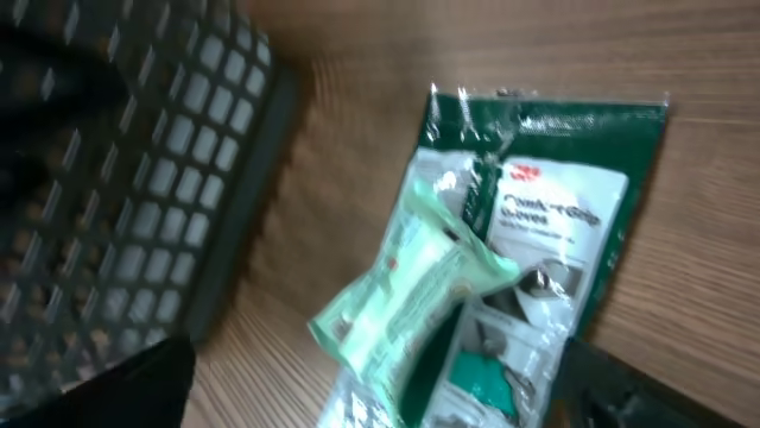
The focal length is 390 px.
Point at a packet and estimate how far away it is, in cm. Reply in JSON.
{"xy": [436, 266], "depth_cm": 19.2}
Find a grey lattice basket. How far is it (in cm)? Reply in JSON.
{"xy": [120, 243], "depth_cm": 28.9}
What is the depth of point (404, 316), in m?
0.197
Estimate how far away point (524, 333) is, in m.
0.193
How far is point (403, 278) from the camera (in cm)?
20.3
